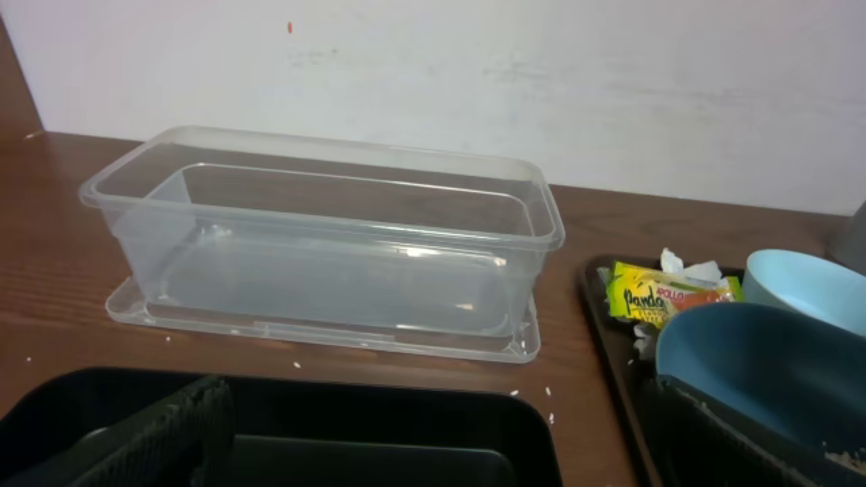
Query: In this image, is the black tray at pixel (326, 433) less than 13 cm from the tips of the fingers?
Result: no
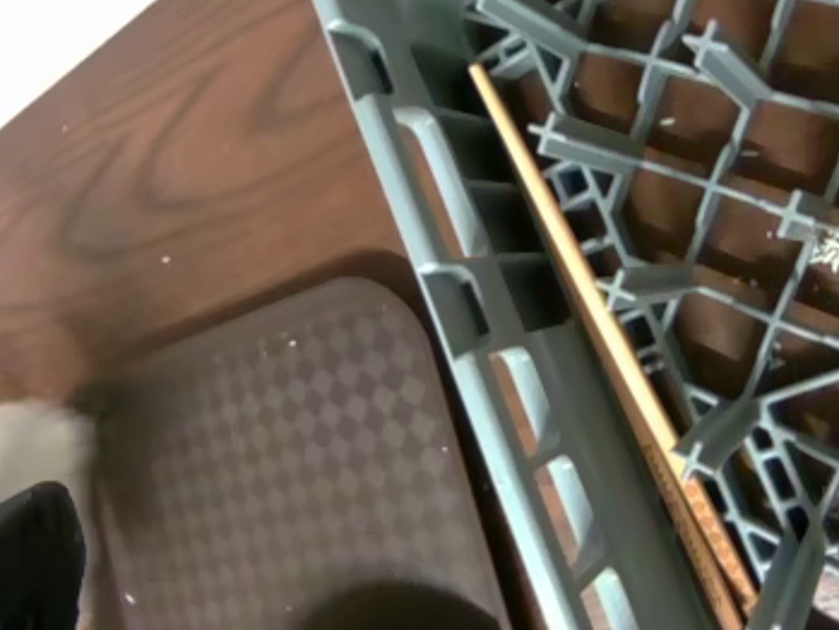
Query: In this image, is the chopstick at pixel (695, 520) less than 30 cm from the tips of the fingers?
Result: yes
